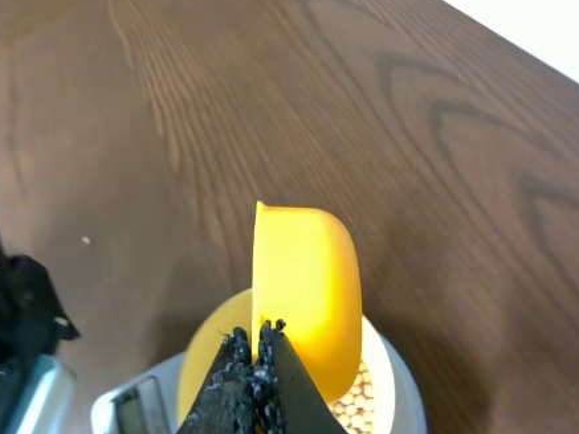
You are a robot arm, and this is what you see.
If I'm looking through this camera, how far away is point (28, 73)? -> approx. 64.6 centimeters
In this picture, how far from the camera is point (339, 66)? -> approx. 48.4 centimeters
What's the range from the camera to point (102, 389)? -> approx. 34.2 centimeters
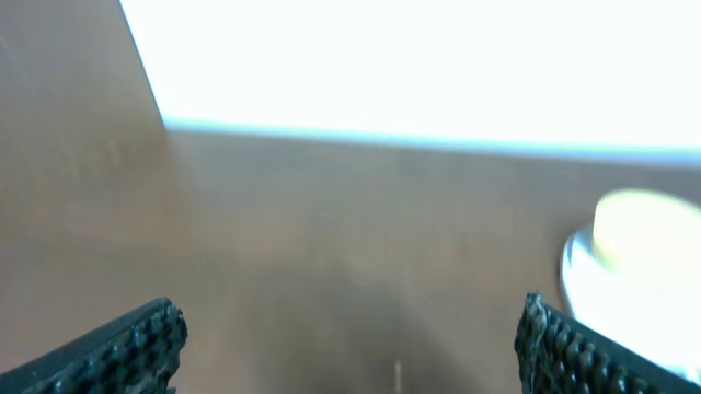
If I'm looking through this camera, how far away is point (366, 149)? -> approx. 67.8 centimeters
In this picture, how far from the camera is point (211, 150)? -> approx. 68.9 centimeters
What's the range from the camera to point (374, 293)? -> approx. 41.0 centimeters
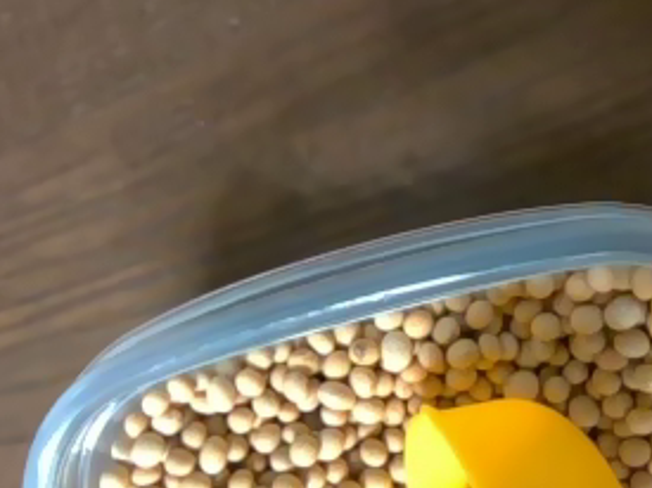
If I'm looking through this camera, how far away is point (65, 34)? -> approx. 22.8 centimeters
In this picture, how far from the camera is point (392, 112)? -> approx. 20.8 centimeters
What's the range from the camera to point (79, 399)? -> approx. 15.7 centimeters
